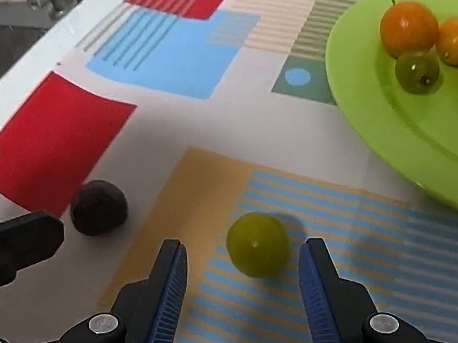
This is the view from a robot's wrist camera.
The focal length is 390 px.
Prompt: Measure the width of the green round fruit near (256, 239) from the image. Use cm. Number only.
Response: 2.7

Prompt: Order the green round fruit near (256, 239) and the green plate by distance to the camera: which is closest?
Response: green round fruit

